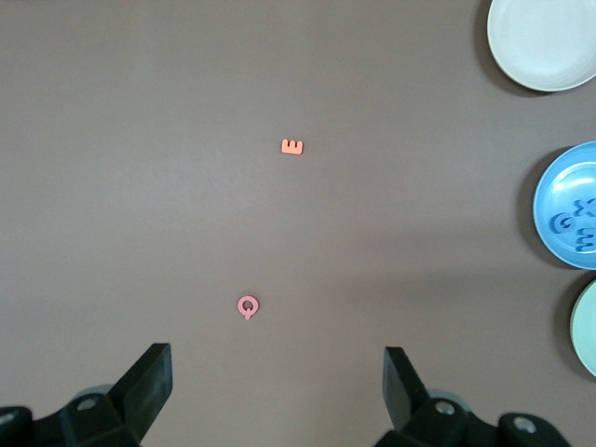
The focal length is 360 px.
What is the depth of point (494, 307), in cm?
58.5
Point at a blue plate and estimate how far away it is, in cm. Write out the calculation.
Location: (565, 190)
Opposite edges: (564, 153), (564, 261)
Apparent size = 261 - 153 = 108 px
Real size: about 16.7 cm
Distance = focal length * real size / apparent size = 360 * 16.7 / 108 = 55.7 cm
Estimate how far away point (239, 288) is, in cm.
59.3
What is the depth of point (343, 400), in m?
0.601
